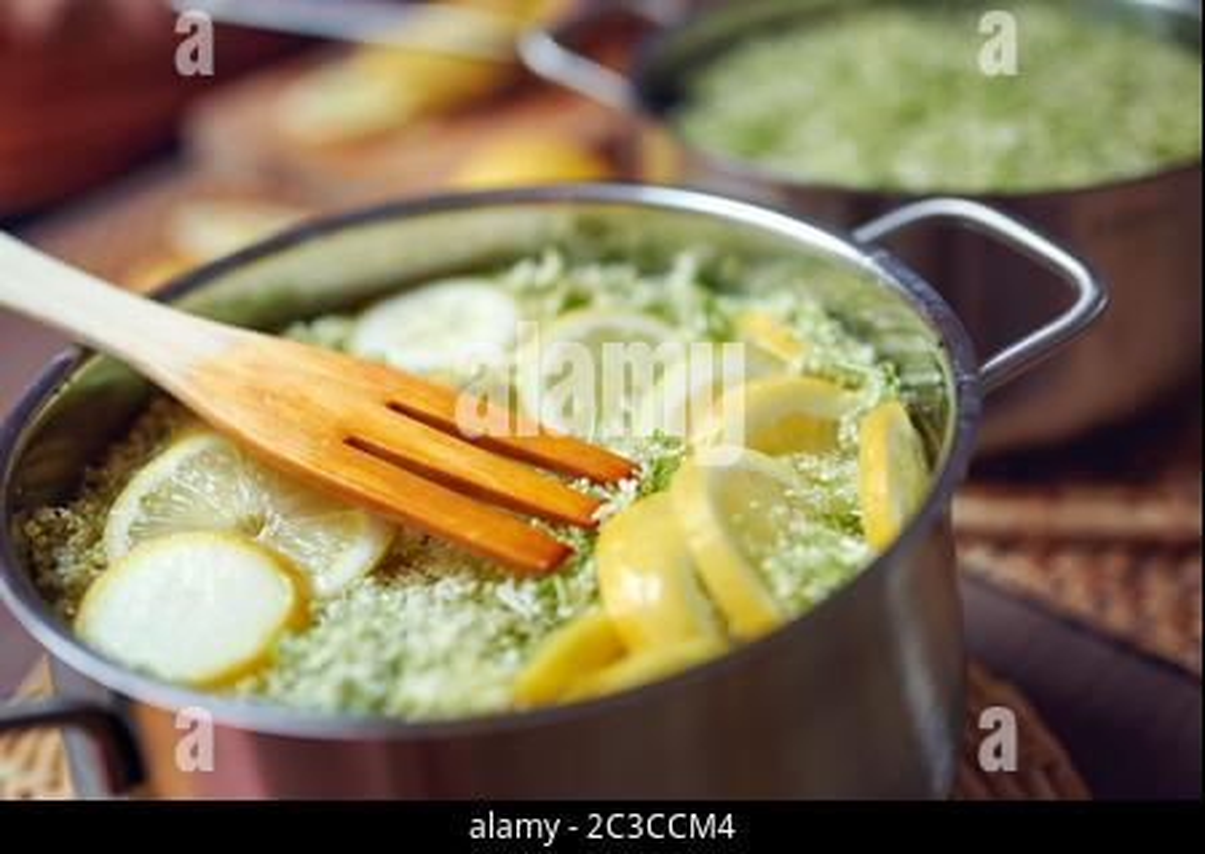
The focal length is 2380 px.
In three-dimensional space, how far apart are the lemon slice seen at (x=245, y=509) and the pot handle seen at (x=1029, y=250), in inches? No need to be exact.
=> 8
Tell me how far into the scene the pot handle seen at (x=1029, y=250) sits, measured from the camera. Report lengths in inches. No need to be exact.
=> 22
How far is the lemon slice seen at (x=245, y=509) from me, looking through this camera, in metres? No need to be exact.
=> 0.55
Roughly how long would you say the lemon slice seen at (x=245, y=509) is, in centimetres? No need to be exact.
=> 6
